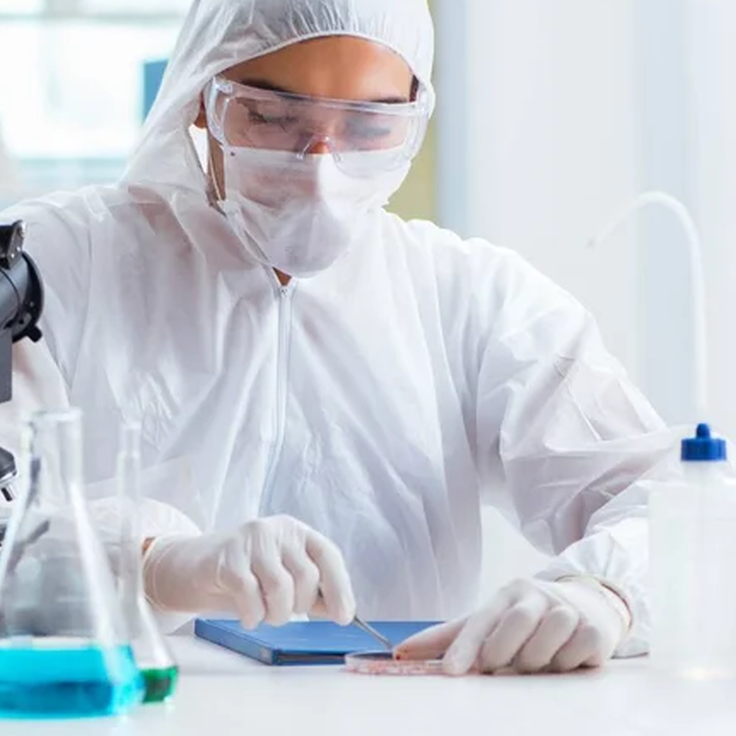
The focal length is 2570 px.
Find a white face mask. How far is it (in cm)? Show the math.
Position in the image: (299, 205)
Endpoints: (219, 202), (383, 205)
Span in the image = sqrt((383 - 219)^2 + (205 - 202)^2) = 164 px
Actual span ≈ 13.4 cm
Depth = focal length * actual span / span in the image = 2570 * 13.4 / 164 = 210.0 cm
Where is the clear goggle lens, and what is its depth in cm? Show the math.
Position in the image: (316, 125)
Endpoints: (207, 111), (422, 139)
Span in the image = sqrt((422 - 207)^2 + (139 - 111)^2) = 217 px
Actual span ≈ 17.4 cm
Depth = focal length * actual span / span in the image = 2570 * 17.4 / 217 = 206.1 cm
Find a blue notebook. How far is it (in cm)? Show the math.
Position in the image: (303, 639)
Endpoints: (197, 636), (438, 622)
Span in the image = sqrt((438 - 197)^2 + (636 - 622)^2) = 241 px
Actual span ≈ 15.7 cm
Depth = focal length * actual span / span in the image = 2570 * 15.7 / 241 = 167.4 cm
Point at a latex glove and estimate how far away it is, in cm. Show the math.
Position in the image: (530, 630)
Endpoints: (397, 651), (627, 613)
Span in the image = sqrt((627 - 397)^2 + (651 - 613)^2) = 233 px
Actual span ≈ 14.3 cm
Depth = focal length * actual span / span in the image = 2570 * 14.3 / 233 = 157.7 cm
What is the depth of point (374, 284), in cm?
223.4
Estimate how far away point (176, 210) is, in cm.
220.0
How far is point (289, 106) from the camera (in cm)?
205.1
